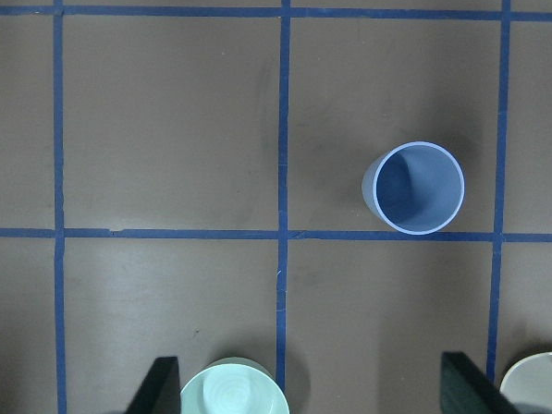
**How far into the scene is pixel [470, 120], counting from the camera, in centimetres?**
47 centimetres

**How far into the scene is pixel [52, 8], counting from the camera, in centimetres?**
46 centimetres

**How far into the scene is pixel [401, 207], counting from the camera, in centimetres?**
46 centimetres

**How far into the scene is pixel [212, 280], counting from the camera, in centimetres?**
48 centimetres

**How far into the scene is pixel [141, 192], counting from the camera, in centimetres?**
47 centimetres

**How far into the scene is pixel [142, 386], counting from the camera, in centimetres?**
12 centimetres

